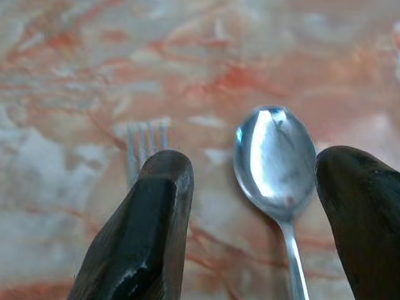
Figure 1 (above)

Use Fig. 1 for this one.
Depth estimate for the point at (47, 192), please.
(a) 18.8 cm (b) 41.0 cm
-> a
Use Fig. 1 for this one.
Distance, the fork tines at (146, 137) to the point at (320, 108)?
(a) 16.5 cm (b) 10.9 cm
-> b
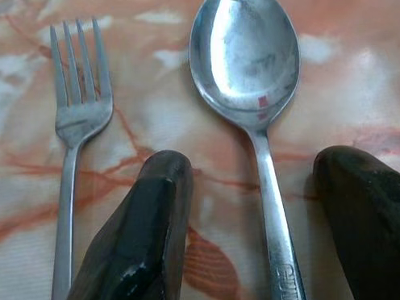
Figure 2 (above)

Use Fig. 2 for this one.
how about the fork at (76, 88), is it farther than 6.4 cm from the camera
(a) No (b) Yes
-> b
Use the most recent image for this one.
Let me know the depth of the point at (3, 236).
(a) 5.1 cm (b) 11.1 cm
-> b
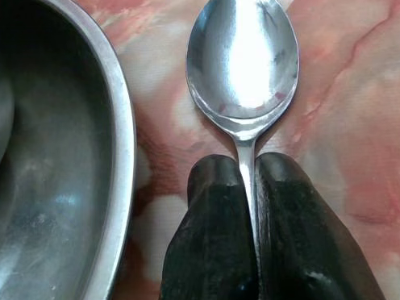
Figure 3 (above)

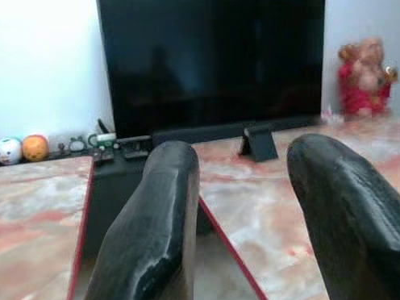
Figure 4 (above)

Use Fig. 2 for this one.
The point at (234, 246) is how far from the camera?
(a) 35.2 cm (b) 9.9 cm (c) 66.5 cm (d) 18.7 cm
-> b
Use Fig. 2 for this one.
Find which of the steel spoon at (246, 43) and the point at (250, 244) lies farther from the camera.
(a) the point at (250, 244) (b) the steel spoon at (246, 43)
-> b
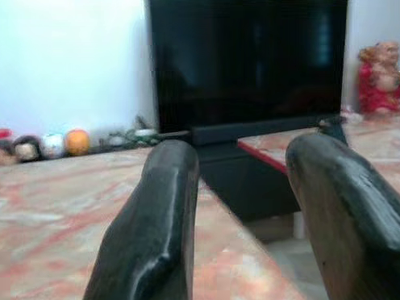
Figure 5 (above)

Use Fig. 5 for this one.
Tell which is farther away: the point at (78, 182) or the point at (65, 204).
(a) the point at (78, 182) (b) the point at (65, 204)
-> a
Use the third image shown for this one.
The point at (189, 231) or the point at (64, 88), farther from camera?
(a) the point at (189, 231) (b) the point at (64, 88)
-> b
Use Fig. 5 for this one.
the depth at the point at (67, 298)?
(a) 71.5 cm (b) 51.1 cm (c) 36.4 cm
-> c
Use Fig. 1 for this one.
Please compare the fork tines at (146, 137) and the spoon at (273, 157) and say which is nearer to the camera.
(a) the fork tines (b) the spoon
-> b
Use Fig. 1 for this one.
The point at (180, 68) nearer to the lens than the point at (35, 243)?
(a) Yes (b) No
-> b
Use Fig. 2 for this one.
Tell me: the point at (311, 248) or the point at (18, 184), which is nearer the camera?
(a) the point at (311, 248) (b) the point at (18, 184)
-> a
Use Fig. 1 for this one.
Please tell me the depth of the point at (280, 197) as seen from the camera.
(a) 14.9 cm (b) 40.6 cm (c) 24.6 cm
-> a
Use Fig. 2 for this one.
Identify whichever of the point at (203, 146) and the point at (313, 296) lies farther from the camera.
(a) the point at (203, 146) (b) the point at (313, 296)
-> a
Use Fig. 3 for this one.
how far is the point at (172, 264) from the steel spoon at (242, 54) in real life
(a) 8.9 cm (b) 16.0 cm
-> a
